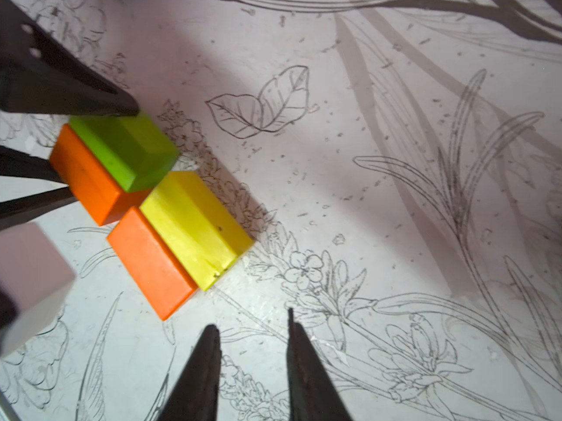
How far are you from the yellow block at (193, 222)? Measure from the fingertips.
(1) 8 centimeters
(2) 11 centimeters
1
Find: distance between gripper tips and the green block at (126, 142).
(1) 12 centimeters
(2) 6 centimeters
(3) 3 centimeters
1
